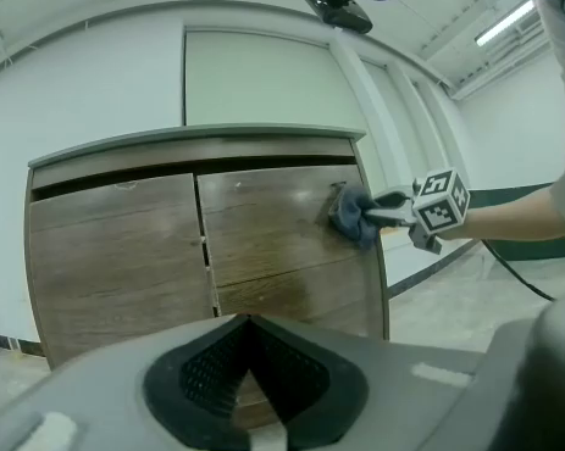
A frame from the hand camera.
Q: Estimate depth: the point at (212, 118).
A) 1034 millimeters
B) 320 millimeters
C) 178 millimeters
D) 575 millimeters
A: A
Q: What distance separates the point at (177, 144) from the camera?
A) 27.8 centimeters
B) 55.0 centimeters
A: A
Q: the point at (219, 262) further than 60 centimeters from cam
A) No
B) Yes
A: A
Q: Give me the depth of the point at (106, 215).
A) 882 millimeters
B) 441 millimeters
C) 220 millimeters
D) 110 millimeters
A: C
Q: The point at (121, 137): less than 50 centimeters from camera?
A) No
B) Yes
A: B
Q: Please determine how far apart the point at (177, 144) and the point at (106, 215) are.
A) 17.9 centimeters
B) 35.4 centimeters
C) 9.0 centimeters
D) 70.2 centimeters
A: A
